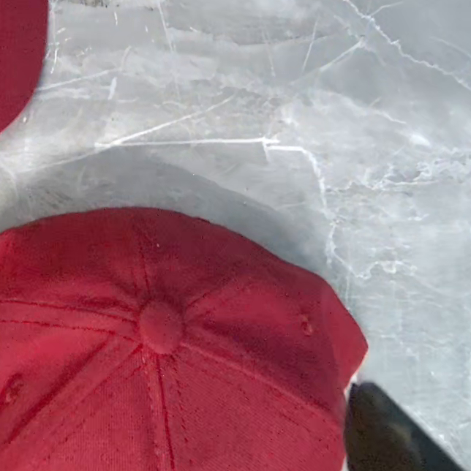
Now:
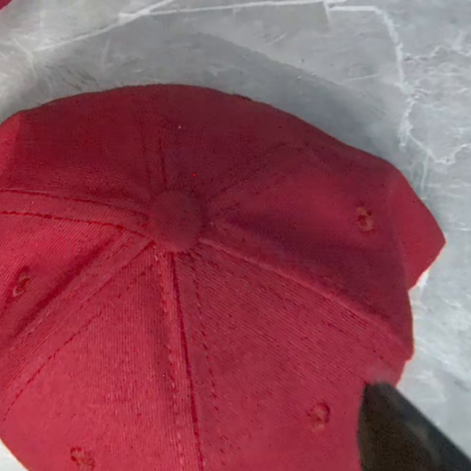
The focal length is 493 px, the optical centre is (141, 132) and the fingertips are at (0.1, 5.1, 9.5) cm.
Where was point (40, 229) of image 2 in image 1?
[37, 336]
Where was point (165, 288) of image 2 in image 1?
[151, 387]
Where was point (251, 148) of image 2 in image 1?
[216, 263]
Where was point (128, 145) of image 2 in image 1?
[116, 260]
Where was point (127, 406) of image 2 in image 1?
out of view
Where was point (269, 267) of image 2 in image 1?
[236, 366]
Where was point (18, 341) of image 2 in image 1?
[12, 446]
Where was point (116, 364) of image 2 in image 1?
[108, 461]
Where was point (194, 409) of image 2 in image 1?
out of view
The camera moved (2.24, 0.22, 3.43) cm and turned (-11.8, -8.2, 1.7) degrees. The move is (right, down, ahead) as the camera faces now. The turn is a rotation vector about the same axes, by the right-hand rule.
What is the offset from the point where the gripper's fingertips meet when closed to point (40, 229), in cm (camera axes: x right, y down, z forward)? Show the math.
In image 1: (37, 336)
Lens distortion: small
Corrected for the turn = (37, 336) rotated by (11.8, 8.2, -1.7) degrees = (117, 224)
Disparity in x = 117 - 40 = 77 px
Pixels from centre = 117 - 141 = -24 px
Depth = (focal length * move right - pixels from centre * move ahead) / disparity = (493 * 2.24 - (-24) * 3.43) / 77 = (1104.32 - (-82.32)) / 77 = 1186.64 / 77 = 15.4 cm
Right of the camera ~ -3.1 cm
Down from the camera ~ 2.8 cm
Offset = (right, down, depth) - fingertips = (-3.1, 2.8, 15.4) - (0.1, 5.1, 9.5) = (-3.2, -2.3, 5.9) cm
Between the fingers? no
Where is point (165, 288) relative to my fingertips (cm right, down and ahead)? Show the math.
In image 1: (151, 387)
Lens distortion: small
Corrected for the turn = (151, 387) rotated by (11.8, 8.2, -1.7) degrees = (225, 270)
Disparity in x = 225 - 165 = 60 px
Pixels from centre = 225 - 141 = 84 px
Depth = (focal length * move right - pixels from centre * move ahead) / disparity = (493 * 2.24 - 84 * 3.43) / 60 = (1104.32 - 288.12) / 60 = 816.2 / 60 = 13.6 cm
Right of the camera ~ 0.6 cm
Down from the camera ~ 4.0 cm
Offset = (right, down, depth) - fingertips = (0.6, 4.0, 13.6) - (0.1, 5.1, 9.5) = (0.5, -1.1, 4.1) cm
Between the fingers? no
